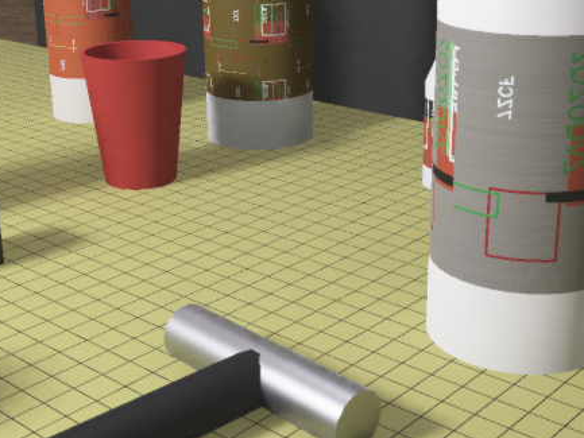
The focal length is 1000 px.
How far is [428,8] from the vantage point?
1016 mm

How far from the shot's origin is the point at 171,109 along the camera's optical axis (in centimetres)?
69.5

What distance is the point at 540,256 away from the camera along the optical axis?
440 mm

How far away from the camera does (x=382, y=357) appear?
476 millimetres

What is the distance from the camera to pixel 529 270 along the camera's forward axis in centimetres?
44.2

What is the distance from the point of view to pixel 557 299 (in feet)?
1.468

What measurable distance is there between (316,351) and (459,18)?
17.0cm

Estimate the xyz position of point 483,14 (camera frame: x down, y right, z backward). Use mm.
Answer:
(-85, 79, -414)

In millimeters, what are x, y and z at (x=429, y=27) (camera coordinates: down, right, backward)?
(-196, 141, -1021)

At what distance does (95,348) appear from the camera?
0.487m

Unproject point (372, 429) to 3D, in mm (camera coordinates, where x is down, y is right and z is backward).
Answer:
(85, 33, -408)

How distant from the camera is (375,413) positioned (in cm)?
40.6

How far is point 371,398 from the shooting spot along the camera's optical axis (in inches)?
15.82
